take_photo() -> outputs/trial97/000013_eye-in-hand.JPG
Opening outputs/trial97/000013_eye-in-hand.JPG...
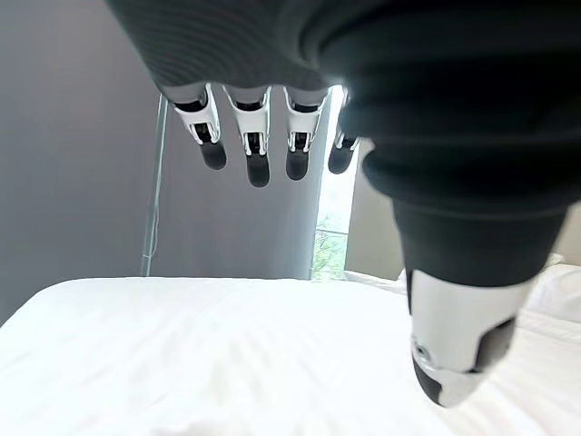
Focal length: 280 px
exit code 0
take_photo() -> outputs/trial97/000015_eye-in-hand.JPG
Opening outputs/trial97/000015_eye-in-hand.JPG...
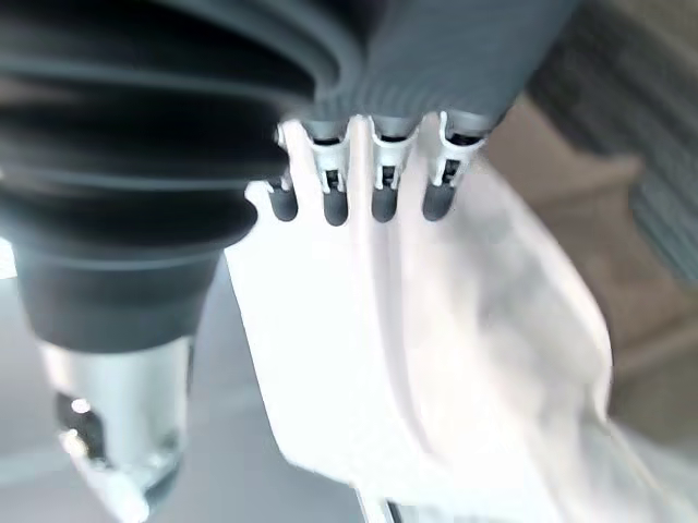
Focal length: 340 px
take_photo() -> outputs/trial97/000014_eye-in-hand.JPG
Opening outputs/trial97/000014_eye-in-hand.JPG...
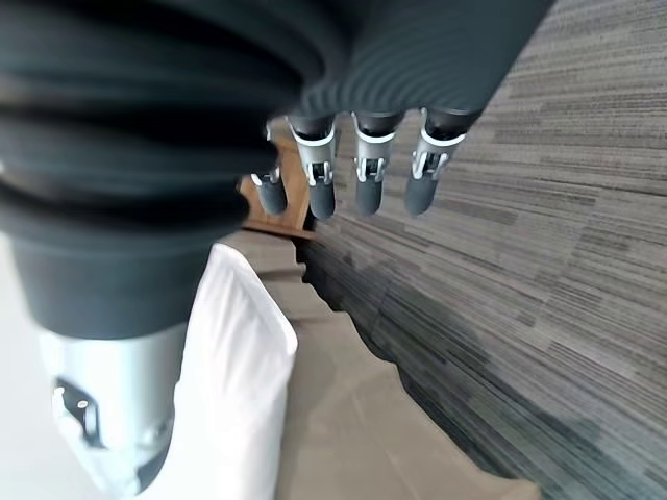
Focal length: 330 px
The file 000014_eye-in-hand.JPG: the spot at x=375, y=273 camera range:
1.115 m.
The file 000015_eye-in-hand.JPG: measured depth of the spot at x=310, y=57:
0.061 m.
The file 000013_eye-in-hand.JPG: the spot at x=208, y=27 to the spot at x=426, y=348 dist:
0.108 m.
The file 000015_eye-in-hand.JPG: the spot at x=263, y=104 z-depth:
0.064 m.
